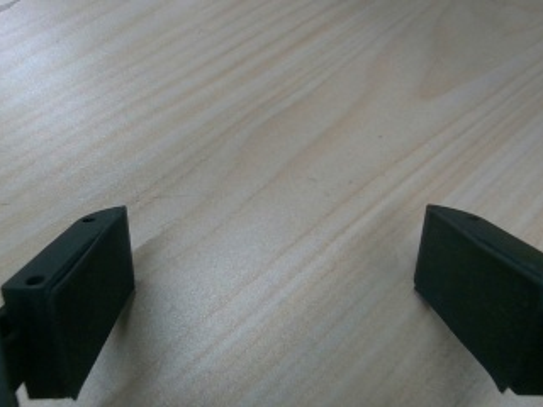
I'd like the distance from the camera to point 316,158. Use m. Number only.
0.125

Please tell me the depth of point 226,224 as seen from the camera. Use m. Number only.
0.111

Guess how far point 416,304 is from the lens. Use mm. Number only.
103

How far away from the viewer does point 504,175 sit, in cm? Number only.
12.6

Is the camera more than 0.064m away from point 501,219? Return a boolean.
True

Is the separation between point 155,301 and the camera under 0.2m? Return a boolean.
True

